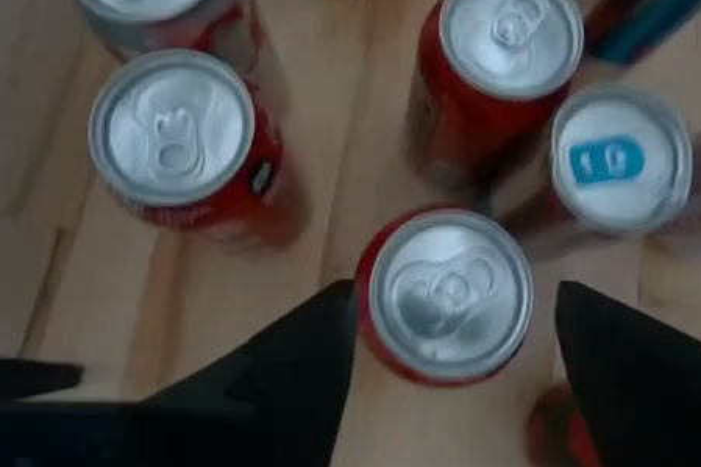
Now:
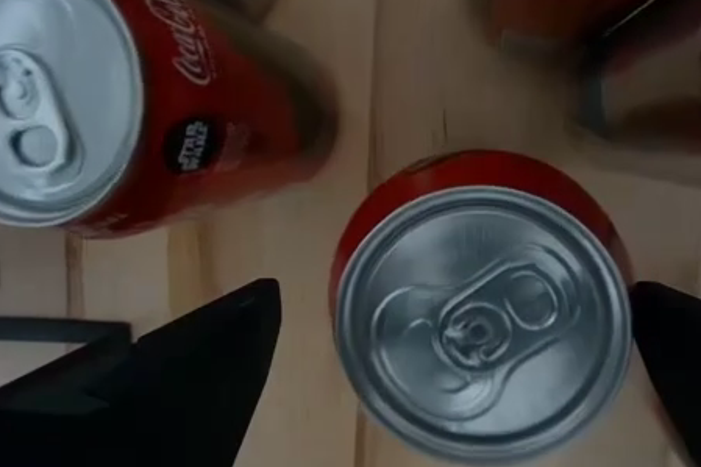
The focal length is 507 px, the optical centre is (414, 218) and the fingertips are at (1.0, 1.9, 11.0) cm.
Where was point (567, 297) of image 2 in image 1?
[499, 276]
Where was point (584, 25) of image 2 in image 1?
[482, 163]
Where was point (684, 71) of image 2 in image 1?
[531, 181]
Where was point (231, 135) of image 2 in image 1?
[276, 181]
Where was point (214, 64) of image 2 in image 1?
[279, 137]
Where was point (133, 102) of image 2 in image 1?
[243, 141]
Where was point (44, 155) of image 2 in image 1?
[176, 164]
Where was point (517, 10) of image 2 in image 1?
[447, 146]
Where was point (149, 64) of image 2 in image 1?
[256, 124]
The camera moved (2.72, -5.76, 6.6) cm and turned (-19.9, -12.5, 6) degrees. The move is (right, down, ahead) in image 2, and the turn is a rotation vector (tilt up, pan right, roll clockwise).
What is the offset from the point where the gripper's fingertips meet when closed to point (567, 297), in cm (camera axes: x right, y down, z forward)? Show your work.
In image 1: (499, 276)
Lens distortion: small
Corrected for the turn = (499, 276) rotated by (19.9, 12.5, -6) degrees = (620, 78)
Parallax in y = 78 − 297 = -219 px
Pixels from centre = 78 − 218 = -140 px
Depth = (focal length × move down − pixels from centre × move ahead) ÷ parallax = (507 × (-5.76) − (-140) × 6.6) ÷ (-219) = (-2920.32 − (-924)) ÷ (-219) = -1996.32 ÷ (-219) = 9.1 cm
Right of the camera = (x − centre x) × depth ÷ focal length = (567 − 414) × 9.1 ÷ 507 = 2.7 cm
Down from the camera = (y − centre y) × depth ÷ focal length = (297 − 218) × 9.1 ÷ 507 = 1.4 cm
Offset = (right, down, depth) − fingertips = (2.7, 1.4, 9.1) − (1.0, 1.9, 11.0) = (1.7, -0.5, -1.9) cm
Would the fingertips close on that exact spot? maybe
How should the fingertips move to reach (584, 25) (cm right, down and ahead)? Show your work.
In image 1: (482, 163)
Lens distortion: small
Corrected for the turn = (482, 163) rotated by (19.9, 12.5, -6) degrees = (598, -55)
Parallax in y = -55 − 25 = -80 px
Pixels from centre = -55 − 218 = -273 px
Depth = (focal length × move down − pixels from centre × move ahead) ÷ parallax = (507 × (-5.76) − (-273) × 6.6) ÷ (-80) = (-2920.32 − (-1801.8)) ÷ (-80) = -1118.52 ÷ (-80) = 14.0 cm
Right of the camera = (x − centre x) × depth ÷ focal length = (584 − 414) × 14.0 ÷ 507 = 4.7 cm
Down from the camera = (y − centre y) × depth ÷ focal length = (25 − 218) × 14.0 ÷ 507 = -5.3 cm
Offset = (right, down, depth) − fingertips = (4.7, -5.3, 14.0) − (1.0, 1.9, 11.0) = (3.7, -7.2, 3.0) cm
Would the fingertips close on that exact spot? no
